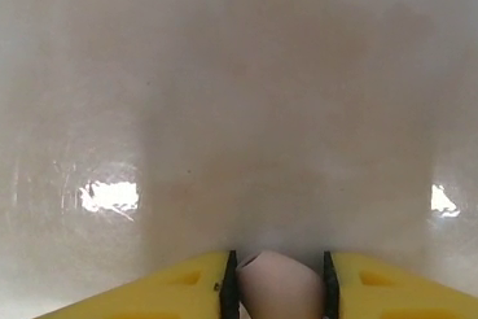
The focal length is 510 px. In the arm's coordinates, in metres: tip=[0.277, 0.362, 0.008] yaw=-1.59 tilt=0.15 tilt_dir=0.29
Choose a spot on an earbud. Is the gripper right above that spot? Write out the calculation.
Earbud: pixel (279, 297)
Going straight down, the gripper lands at: (282, 277)
Gap right in the image ≈ 0.000 m
Gap up in the image ≈ 0.001 m
Image right, in the arm's axes = (cos(yaw), sin(yaw)) = (cos(-1.59), sin(-1.59)) = (-0.019, -1.000)
Image up, in the arm's axes = (-sin(yaw), cos(yaw)) = (1.000, -0.019)
Move = gap right * image right + gap up * image up = 0.000 * (-0.019, -1.000) + 0.001 * (1.000, -0.019) = (0.001, 0.000) m
New position = tip + move = (0.277, 0.362) + (0.001, 0.000) = (0.278, 0.362) m
Length of the move = sqrt(0.001^2 + 0.000^2) = 0.001 m
Lined up (within 0.02 m)? 0.001 < 0.02, so yes
